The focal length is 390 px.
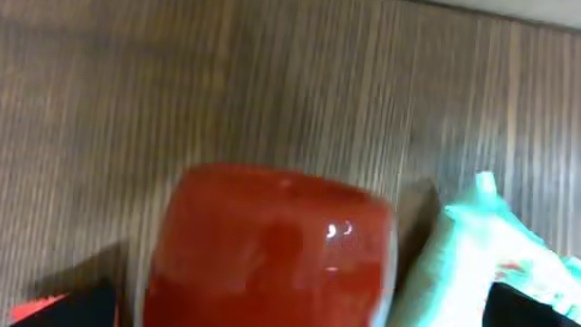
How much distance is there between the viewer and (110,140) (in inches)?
5.57

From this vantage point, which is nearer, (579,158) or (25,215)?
(25,215)

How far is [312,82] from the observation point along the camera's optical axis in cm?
15.5

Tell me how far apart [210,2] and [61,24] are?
0.054 m

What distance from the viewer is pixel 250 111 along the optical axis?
150mm

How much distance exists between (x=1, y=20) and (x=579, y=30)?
24.2cm

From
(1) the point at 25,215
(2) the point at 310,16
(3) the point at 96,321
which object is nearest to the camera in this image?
(3) the point at 96,321

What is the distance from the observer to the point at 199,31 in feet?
0.487

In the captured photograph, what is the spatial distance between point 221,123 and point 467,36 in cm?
11.4

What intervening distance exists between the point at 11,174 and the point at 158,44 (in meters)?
0.068

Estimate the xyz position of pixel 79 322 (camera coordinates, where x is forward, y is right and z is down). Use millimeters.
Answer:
(82, -44, 33)

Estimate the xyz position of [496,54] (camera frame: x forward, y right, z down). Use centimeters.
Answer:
(16.9, 9.2, -4.9)

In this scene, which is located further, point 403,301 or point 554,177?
point 554,177

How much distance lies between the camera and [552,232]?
16.9 cm

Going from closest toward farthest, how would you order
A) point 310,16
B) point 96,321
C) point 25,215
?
point 96,321 < point 25,215 < point 310,16

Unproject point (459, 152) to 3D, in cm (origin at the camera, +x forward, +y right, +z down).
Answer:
(16.4, 7.2, -0.5)

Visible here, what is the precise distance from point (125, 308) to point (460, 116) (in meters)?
0.152

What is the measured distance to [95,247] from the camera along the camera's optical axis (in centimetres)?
13.9

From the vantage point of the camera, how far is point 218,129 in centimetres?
14.8

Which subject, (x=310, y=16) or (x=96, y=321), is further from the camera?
(x=310, y=16)

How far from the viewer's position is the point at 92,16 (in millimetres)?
143

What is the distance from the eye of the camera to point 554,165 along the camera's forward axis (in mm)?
171

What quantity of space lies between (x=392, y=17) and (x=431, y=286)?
11.0 cm
